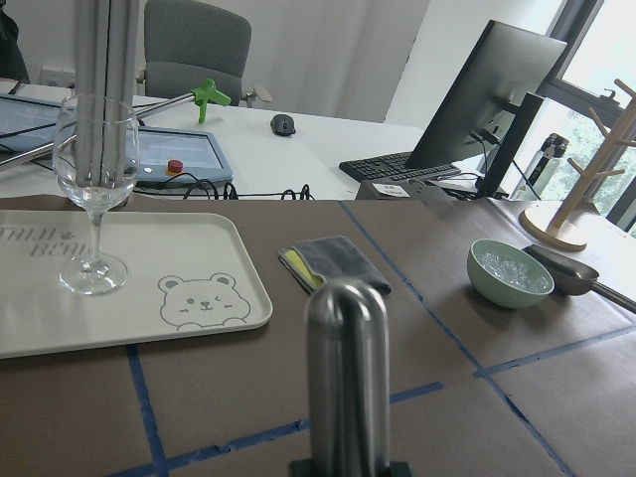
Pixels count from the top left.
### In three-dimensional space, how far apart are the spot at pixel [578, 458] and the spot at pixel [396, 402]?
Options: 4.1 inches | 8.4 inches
8.4 inches

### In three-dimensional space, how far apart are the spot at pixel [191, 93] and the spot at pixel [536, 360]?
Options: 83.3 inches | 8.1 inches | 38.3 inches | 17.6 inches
38.3 inches

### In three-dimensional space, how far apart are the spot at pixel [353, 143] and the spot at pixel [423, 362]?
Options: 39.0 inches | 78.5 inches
39.0 inches

